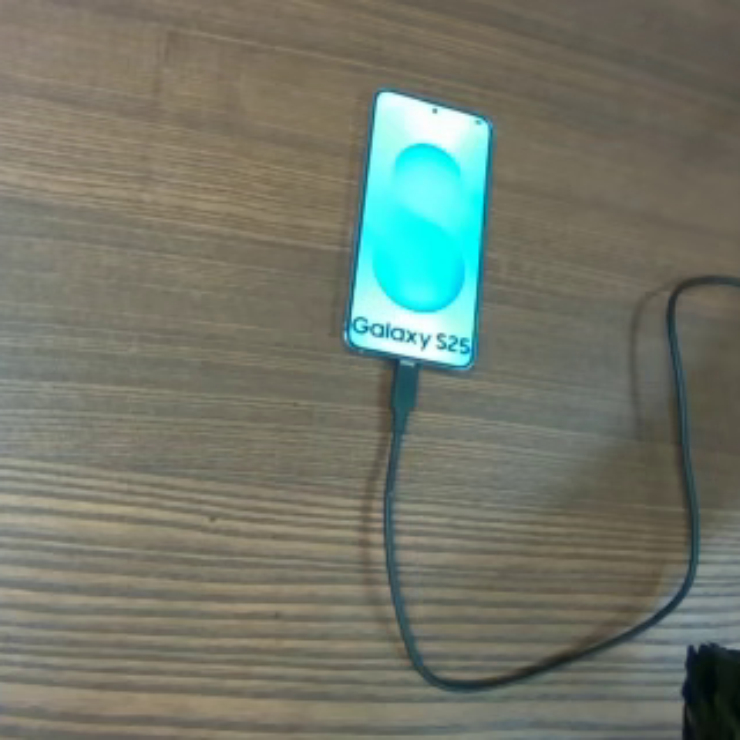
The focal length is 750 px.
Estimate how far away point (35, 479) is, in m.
0.324
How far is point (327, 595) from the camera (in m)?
0.355
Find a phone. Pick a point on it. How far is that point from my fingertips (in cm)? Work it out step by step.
Where the fingertips would meet: pixel (343, 683), depth ≈ 9.5 cm
Phone: pixel (428, 158), depth ≈ 40.0 cm
Forward = object depth - fingertip depth = 40.0 - 9.5 = 30.5 cm
Right of the fingertips ≈ 4.3 cm
Down from the fingertips ≈ -17.3 cm
Distance = √(forward² + right² + down²) = √(30.5² + 4.3² + (-17.3)²) = 35.3 cm
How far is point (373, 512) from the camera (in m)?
0.369
